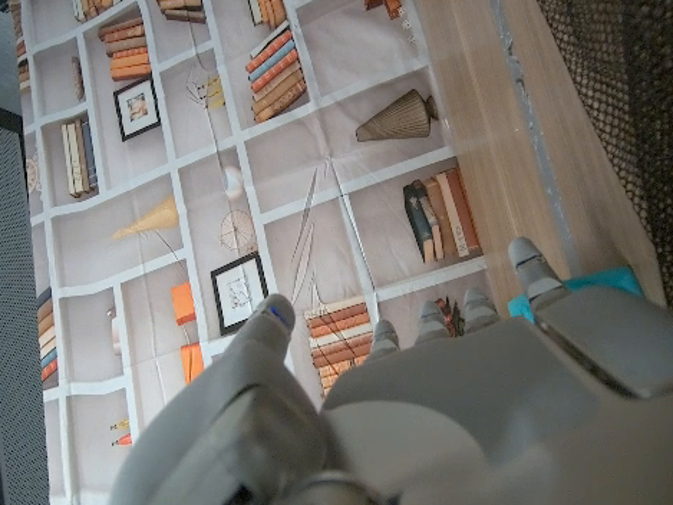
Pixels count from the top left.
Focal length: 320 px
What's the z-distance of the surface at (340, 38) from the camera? around 567 mm
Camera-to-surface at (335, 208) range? around 532 mm
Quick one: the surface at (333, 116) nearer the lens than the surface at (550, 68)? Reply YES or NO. NO
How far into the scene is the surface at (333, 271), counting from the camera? around 520 mm
